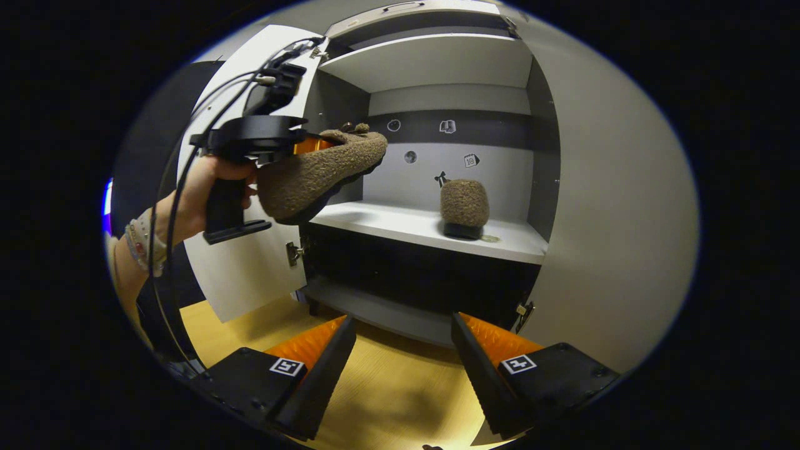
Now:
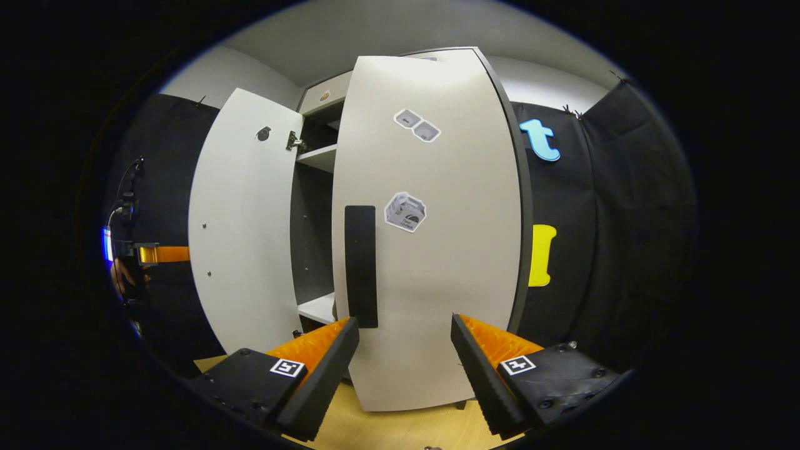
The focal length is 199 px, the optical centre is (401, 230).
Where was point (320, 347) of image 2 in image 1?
on the gripper
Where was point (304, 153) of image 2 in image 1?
[325, 61]
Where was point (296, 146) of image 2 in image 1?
[320, 56]
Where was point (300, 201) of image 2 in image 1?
[319, 103]
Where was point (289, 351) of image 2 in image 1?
on the gripper
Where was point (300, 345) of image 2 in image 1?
on the gripper
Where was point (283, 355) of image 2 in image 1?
on the gripper
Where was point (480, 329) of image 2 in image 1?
on the gripper
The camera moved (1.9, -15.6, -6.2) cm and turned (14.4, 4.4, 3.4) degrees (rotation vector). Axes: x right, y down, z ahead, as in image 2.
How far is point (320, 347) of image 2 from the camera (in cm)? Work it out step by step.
In image 1: it moves with the camera, so can't triangulate
Estimated depth ≈ 9.0 cm
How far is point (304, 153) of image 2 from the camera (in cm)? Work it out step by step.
In image 1: (325, 61)
Lens distortion: too large to triangulate
Estimated depth ≈ 47.7 cm
